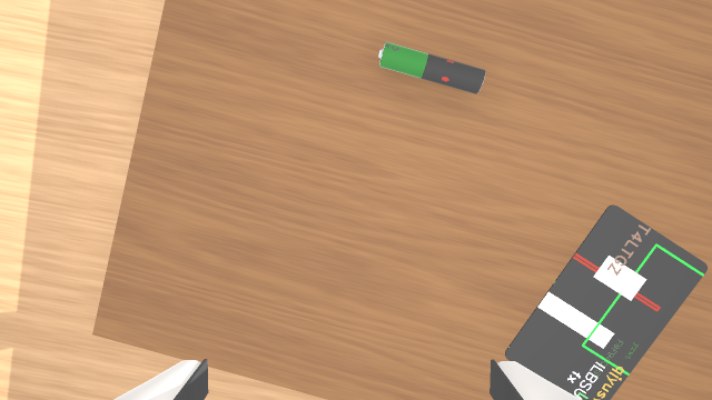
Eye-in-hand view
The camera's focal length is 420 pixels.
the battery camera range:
17.3 cm
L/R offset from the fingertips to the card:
right by 11.8 cm
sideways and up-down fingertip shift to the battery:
right by 3.4 cm, up by 10.0 cm
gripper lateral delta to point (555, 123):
right by 9.1 cm
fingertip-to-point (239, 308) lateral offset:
left by 5.2 cm
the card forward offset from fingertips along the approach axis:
7.1 cm
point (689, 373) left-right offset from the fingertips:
right by 15.8 cm
